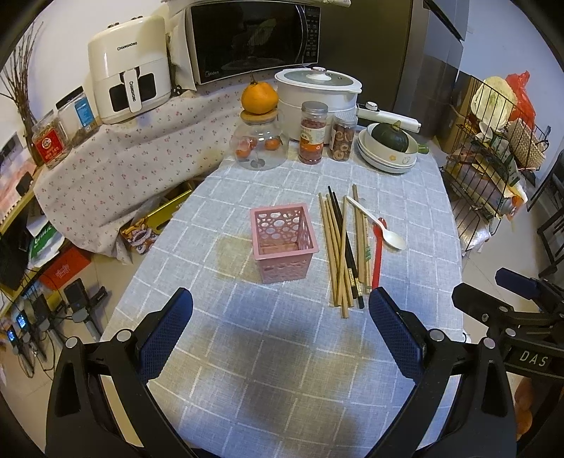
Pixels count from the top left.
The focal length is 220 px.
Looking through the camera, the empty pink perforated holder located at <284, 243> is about 37 cm away.
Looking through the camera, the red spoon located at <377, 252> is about 37 cm away.
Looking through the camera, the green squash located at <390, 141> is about 44 cm away.
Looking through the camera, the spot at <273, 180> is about 48 cm away.
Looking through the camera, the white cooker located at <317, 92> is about 42 cm away.
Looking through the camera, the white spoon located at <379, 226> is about 39 cm away.
